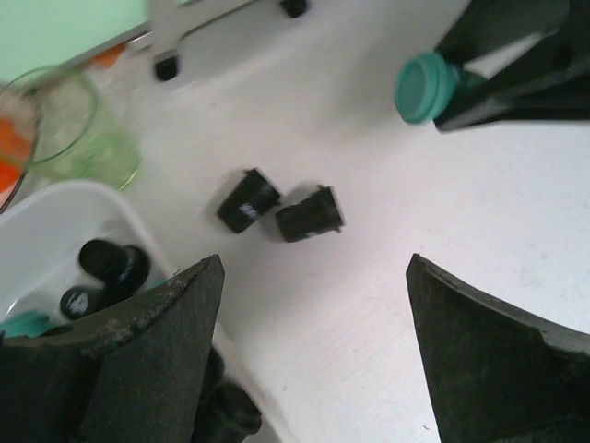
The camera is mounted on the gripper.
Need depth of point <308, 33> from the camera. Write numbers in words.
thirty-two centimetres
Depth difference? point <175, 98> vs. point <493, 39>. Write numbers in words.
fifteen centimetres
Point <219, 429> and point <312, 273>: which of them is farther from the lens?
point <312, 273>
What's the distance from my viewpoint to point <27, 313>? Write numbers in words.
twenty-four centimetres
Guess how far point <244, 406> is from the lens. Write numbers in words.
twenty-one centimetres
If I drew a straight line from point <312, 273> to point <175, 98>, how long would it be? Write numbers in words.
nineteen centimetres
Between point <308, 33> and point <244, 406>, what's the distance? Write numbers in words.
thirty centimetres
